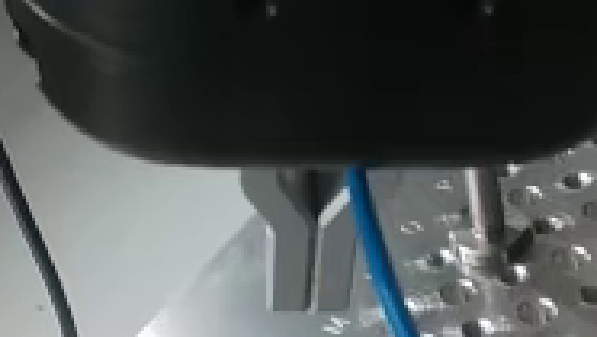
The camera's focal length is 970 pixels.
- Estimate depth: the spot at pixel (x=242, y=296). Use cm.
- About 25.8 centimeters.
- depth of the spot at pixel (x=422, y=216)
Use cm.
- About 26.9 centimeters.
- Tell me how far into the scene the spot at pixel (x=251, y=229) sits, measured from the camera. Use cm.
- About 28.2 centimeters.
- The spot at pixel (x=52, y=277) — depth? Use cm.
- About 29.8 centimeters.
- Can you see whether the spot at pixel (x=85, y=261) or the spot at pixel (x=412, y=251) is farther from the camera?
- The spot at pixel (x=85, y=261).
- Estimate depth: the spot at pixel (x=88, y=306). Use cm.
- About 135.7 centimeters.
- How much distance lies between the spot at pixel (x=85, y=261) and the spot at pixel (x=88, y=306), point to point? Use cm.
- About 11.2 centimeters.
